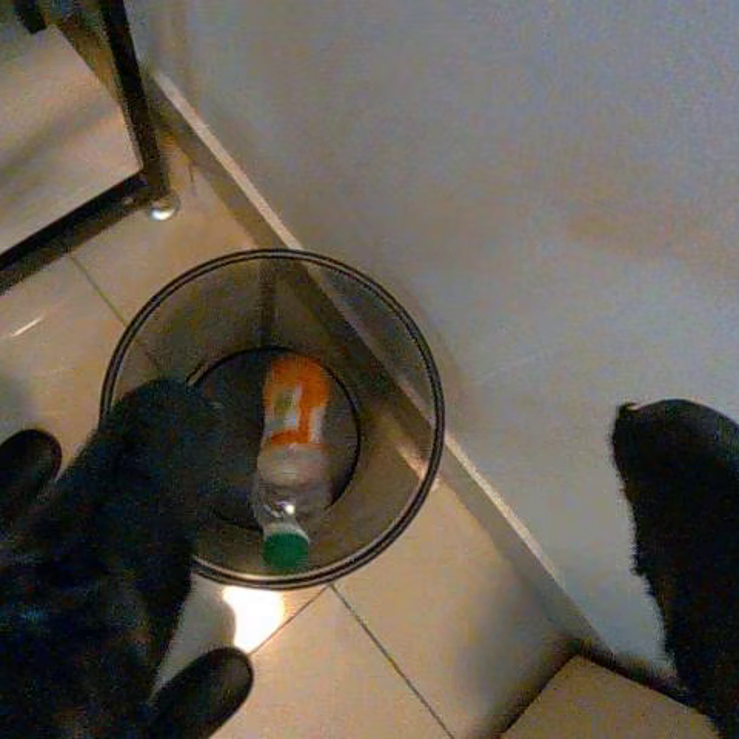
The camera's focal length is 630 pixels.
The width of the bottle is 6 centimeters.
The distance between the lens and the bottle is 54 centimeters.
